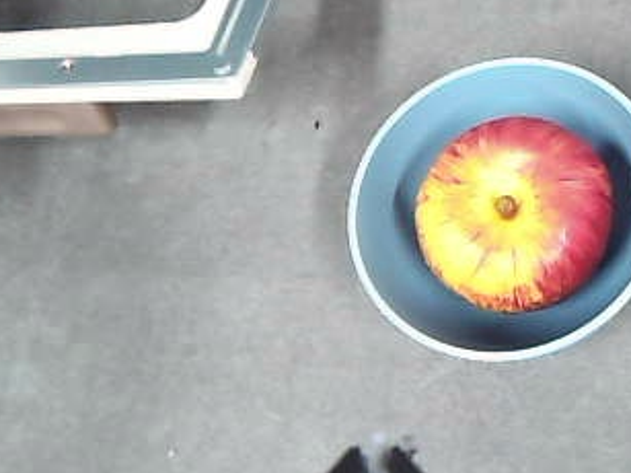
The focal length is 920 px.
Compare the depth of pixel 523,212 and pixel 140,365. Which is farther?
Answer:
Pixel 140,365
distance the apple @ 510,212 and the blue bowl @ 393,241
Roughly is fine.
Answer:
6 centimetres
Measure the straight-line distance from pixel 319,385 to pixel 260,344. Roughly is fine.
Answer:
4 centimetres
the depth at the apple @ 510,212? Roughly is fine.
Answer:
34 centimetres
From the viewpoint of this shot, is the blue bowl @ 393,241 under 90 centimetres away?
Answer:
Yes
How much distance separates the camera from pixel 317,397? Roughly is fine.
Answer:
41 centimetres
